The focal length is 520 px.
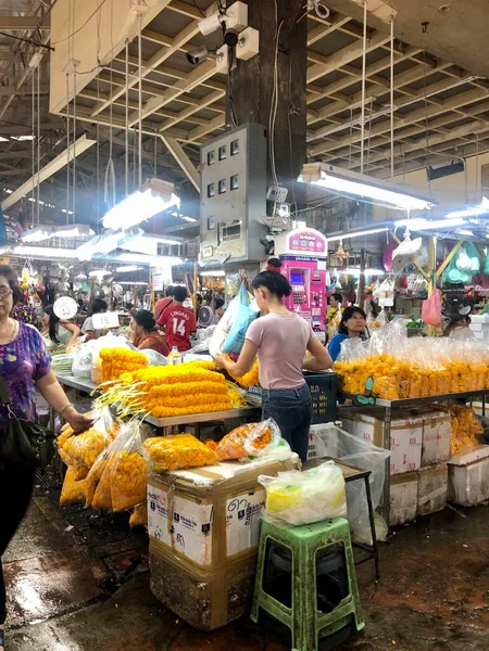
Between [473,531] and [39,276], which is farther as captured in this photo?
[39,276]

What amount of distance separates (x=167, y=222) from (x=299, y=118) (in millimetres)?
10812

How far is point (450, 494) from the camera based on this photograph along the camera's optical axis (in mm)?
4668

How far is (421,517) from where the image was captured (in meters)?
4.37

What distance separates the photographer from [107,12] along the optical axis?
21.0 ft

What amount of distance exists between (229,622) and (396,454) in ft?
6.43

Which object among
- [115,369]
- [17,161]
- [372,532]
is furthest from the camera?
[17,161]

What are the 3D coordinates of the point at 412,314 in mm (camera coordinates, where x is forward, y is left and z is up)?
(12312, -3961, 269)

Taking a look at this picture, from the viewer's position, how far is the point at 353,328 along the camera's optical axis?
546 cm

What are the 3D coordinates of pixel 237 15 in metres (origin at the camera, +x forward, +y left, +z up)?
(5.18, 0.07, 3.08)

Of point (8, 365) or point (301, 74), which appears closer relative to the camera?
point (8, 365)

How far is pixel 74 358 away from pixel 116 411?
5.01 ft

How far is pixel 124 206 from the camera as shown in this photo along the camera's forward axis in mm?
4961

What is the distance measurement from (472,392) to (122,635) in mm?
3442

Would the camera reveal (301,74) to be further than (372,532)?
Yes

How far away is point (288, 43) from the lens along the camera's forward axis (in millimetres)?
5465

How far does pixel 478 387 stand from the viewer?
188 inches

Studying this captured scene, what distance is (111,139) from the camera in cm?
795

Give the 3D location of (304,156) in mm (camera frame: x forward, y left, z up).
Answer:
(5742, -664, 1859)

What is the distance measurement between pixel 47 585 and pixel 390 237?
1329 cm

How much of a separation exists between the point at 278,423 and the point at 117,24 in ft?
17.0

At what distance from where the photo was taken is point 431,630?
112 inches

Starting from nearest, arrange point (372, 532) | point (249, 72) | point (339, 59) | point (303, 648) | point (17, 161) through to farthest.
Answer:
1. point (303, 648)
2. point (372, 532)
3. point (249, 72)
4. point (339, 59)
5. point (17, 161)
